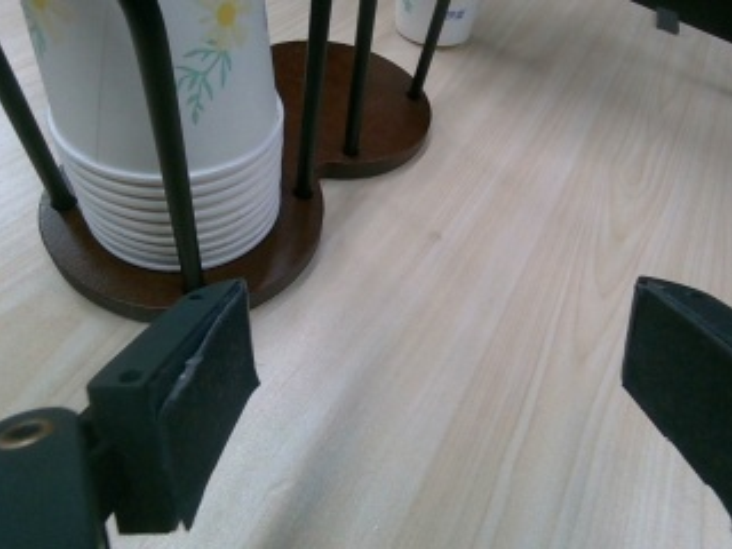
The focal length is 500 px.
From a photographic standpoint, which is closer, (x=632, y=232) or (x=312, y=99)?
(x=312, y=99)

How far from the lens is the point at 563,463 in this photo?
0.173 m

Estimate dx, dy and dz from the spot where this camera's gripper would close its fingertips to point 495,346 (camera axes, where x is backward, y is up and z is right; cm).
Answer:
(-8.5, -2.1, 3.7)

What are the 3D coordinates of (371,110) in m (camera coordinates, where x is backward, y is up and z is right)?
(-0.261, 0.086, 0.003)

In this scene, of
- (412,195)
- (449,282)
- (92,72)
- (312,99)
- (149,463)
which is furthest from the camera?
(412,195)

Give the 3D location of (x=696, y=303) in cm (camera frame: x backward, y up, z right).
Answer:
(-7.9, -0.5, 5.5)

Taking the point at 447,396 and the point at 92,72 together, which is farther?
the point at 447,396

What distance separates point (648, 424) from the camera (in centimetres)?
18.6

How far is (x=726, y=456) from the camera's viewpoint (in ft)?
0.224

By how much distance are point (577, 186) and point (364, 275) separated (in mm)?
141

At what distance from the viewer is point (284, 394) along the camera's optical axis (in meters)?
0.174

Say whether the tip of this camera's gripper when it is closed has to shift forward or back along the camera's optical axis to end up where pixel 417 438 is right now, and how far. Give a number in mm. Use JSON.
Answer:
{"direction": "forward", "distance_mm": 58}

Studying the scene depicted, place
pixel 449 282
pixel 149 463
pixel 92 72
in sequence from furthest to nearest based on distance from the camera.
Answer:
pixel 449 282 → pixel 92 72 → pixel 149 463

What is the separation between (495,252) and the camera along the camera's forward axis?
0.229 metres

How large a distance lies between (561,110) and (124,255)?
10.56 inches

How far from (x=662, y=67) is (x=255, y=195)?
0.362 metres

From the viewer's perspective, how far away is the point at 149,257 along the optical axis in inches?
6.90

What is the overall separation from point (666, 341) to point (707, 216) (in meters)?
0.243

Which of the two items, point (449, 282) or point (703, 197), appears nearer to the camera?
point (449, 282)

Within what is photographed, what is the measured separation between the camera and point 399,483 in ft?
0.528

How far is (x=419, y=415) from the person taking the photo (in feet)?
0.578

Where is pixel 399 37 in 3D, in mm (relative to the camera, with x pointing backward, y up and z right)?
(-336, 161, 23)

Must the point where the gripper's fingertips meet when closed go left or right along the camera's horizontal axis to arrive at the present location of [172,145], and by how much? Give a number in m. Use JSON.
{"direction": "left", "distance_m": 0.062}

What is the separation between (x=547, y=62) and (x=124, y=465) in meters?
0.370

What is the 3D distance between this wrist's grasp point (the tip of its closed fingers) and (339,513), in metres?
0.081

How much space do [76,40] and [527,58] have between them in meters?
0.308

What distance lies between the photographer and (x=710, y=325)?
2.83 inches
